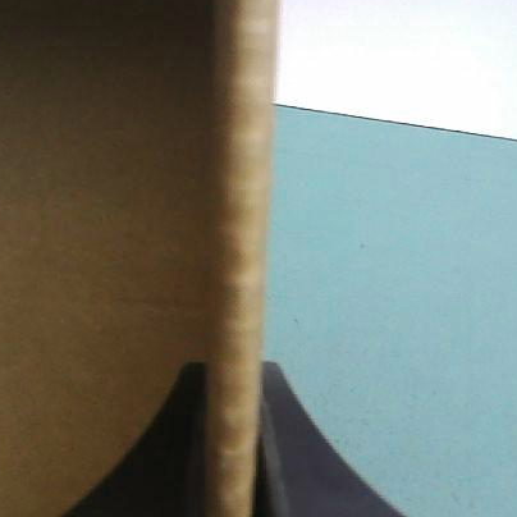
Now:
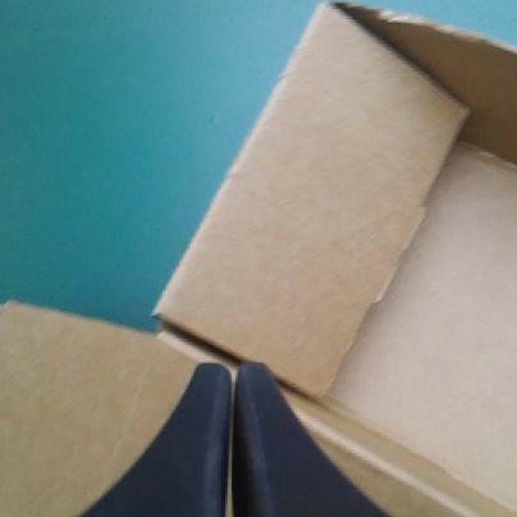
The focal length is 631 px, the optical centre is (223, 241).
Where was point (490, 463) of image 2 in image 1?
out of view
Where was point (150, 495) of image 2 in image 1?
on the gripper
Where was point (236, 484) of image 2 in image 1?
on the gripper
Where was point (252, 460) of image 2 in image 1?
on the gripper
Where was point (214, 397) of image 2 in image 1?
on the gripper
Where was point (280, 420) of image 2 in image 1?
on the gripper
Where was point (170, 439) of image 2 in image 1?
on the gripper
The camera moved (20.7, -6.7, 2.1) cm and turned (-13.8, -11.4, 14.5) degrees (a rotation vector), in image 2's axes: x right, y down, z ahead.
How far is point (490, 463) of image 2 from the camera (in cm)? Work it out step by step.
Match in image 1: out of view, so can't triangulate
Depth by eye ≈ 33.2 cm
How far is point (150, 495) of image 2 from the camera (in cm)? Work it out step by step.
Match in image 1: it moves with the camera, so can't triangulate
Depth by eye ≈ 7.5 cm
